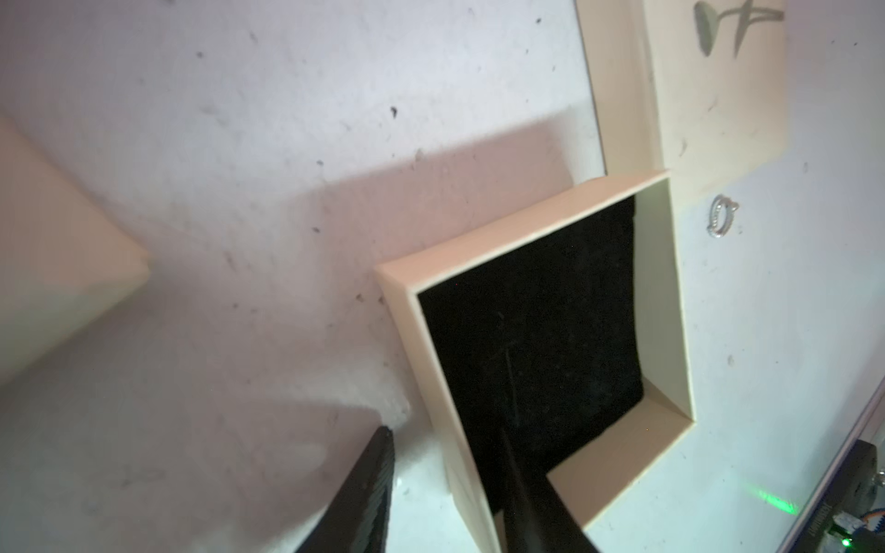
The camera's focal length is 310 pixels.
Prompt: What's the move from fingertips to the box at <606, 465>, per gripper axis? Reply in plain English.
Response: 5.9 cm right, 2.0 cm down and 0.8 cm forward from the fingertips.

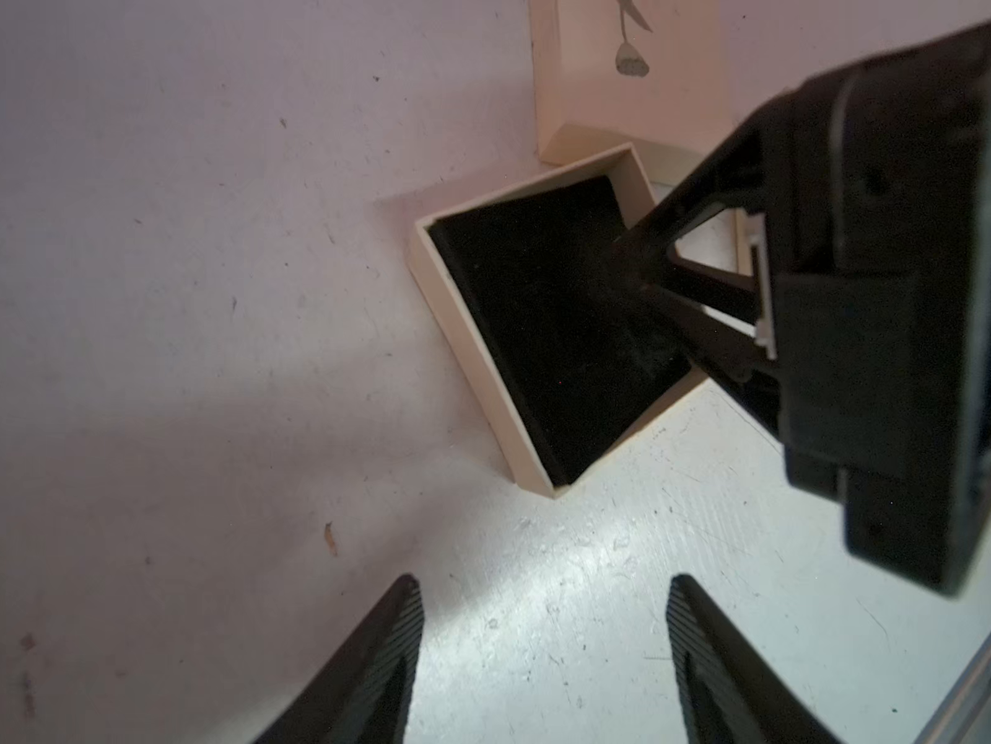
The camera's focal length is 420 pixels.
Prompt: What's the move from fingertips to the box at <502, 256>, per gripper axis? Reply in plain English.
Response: 1.3 cm left, 5.7 cm up and 7.1 cm forward from the fingertips.

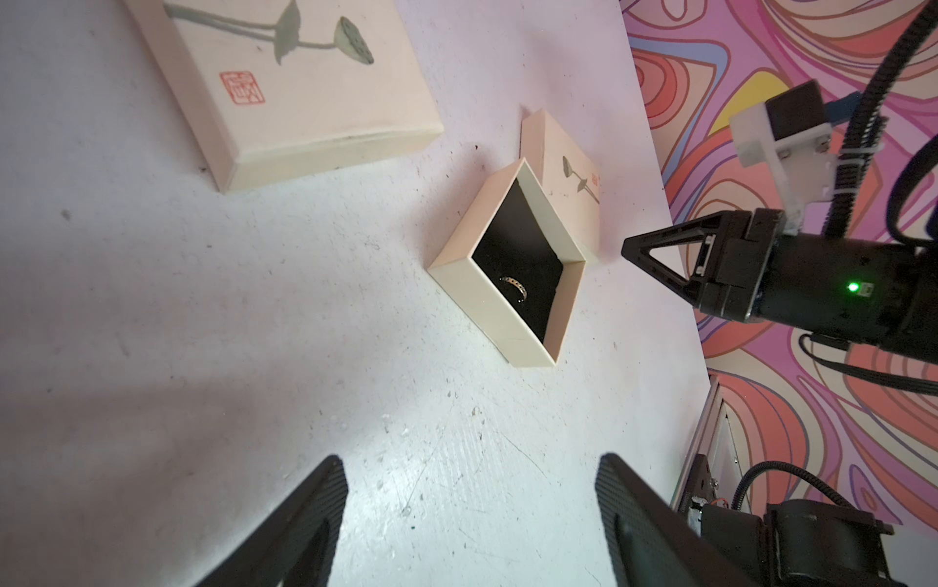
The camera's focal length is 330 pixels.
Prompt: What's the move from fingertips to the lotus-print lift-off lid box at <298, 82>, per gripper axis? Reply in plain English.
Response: 5.5 cm left, 9.6 cm up and 5.9 cm forward from the fingertips.

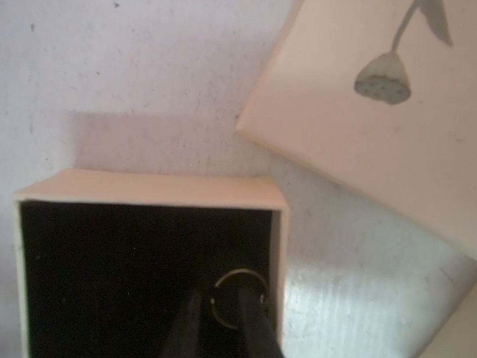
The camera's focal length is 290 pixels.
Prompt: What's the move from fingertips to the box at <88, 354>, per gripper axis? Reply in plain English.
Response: 5.0 cm left, 3.0 cm down and 0.2 cm forward from the fingertips.

